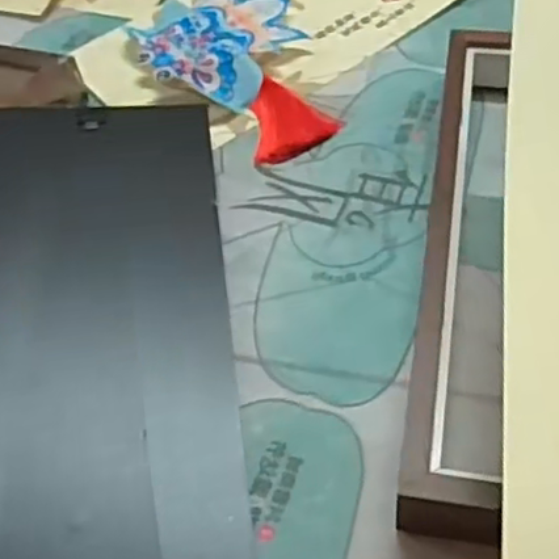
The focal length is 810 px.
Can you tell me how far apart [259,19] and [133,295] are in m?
0.27

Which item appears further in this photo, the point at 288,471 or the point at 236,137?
the point at 236,137

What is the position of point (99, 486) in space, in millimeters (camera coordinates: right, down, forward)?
(-92, 105, 426)

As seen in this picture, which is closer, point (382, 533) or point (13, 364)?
point (382, 533)

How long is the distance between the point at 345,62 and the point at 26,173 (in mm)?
262

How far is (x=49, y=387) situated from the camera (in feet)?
1.48

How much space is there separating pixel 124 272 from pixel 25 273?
5.8 cm

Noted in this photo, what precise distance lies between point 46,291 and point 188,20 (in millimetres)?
273

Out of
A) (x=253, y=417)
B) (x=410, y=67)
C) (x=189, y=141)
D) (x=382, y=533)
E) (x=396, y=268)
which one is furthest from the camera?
(x=410, y=67)

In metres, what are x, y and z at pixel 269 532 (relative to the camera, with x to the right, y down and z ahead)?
(-0.005, 0.126, 0.416)

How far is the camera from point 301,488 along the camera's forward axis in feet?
1.40

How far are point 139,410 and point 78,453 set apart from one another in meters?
0.04

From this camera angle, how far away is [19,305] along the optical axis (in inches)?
18.78

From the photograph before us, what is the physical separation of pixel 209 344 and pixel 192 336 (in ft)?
0.04

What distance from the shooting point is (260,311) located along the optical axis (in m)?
0.49

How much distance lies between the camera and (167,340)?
1.572 ft

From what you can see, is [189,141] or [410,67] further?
[410,67]

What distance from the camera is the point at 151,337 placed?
479 mm

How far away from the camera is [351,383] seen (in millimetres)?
459

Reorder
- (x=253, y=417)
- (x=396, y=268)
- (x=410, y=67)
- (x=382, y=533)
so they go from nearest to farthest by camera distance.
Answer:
1. (x=382, y=533)
2. (x=253, y=417)
3. (x=396, y=268)
4. (x=410, y=67)

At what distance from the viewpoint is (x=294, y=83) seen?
0.62 m

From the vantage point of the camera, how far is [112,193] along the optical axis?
531 mm

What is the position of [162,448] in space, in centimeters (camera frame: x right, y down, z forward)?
(-6.2, 8.9, 43.9)
